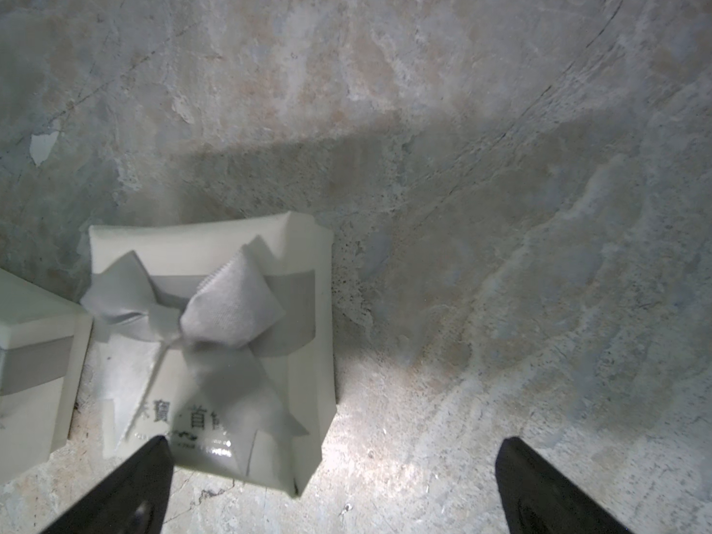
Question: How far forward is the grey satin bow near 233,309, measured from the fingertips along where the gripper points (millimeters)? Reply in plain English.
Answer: I'd say 11 millimetres.

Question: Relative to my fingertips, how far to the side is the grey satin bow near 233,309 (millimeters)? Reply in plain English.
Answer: 26 millimetres to the left, approximately.

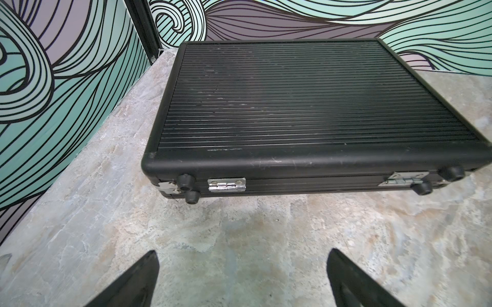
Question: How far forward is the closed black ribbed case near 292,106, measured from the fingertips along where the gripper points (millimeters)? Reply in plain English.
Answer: I'd say 118 millimetres.

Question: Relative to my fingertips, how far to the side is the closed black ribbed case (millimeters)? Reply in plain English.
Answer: 51 millimetres to the right, approximately.

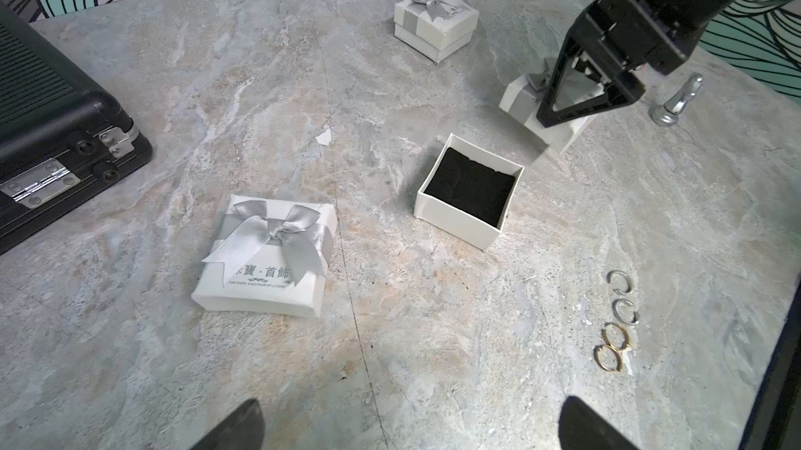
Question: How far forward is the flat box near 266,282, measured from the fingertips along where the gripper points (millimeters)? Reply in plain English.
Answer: I'd say 97 millimetres.

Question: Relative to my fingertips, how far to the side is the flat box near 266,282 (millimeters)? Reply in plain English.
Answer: 93 millimetres to the left, approximately.

